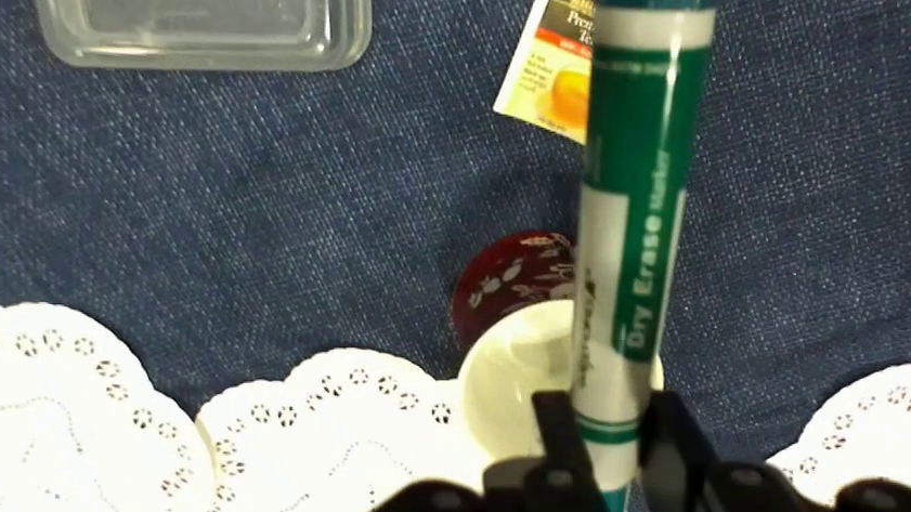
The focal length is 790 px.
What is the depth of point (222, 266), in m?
0.413
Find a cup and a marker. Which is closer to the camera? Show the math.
Cup: pixel (512, 293), depth ≈ 35.7 cm
Marker: pixel (652, 44), depth ≈ 11.6 cm
Comparison: 11.6 < 35.7
Answer: marker
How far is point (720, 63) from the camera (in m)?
0.374
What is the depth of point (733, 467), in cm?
13.1
